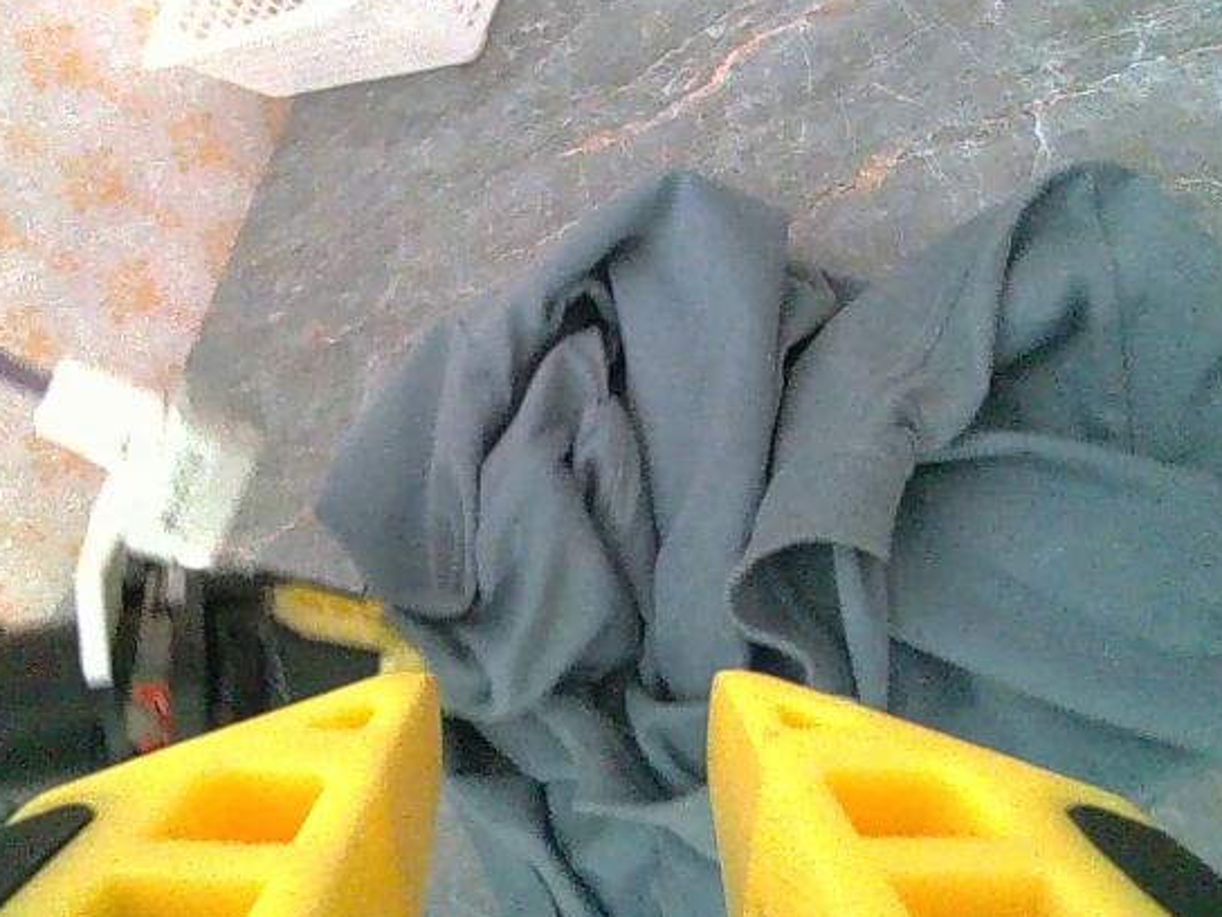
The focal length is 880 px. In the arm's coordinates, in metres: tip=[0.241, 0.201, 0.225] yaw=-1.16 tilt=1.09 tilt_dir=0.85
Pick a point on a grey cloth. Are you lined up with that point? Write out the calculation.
Grey cloth: at (964, 491)
Going straight down, the gripper lands at: (1062, 783)
Error right in the image ≈ 0.001 m
Error up in the image ≈ 0.074 m
Image right, in the arm's axes = (cos(yaw), sin(yaw)) = (cos(-1.16), sin(-1.16)) = (0.399, -0.917)
Image up, in the arm's axes = (-sin(yaw), cos(yaw)) = (0.917, 0.399)
Move = error right × image right + error up × image up = 0.001 × (0.399, -0.917) + 0.074 × (0.917, 0.399) = (0.068, 0.029) m
Target = tip + move = (0.241, 0.201) + (0.068, 0.029) = (0.309, 0.230) m
Length of the move = √(0.068² + 0.029²) = 0.074 m
Lined up (within 0.02 m)? 0.074 ≥ 0.02, so no
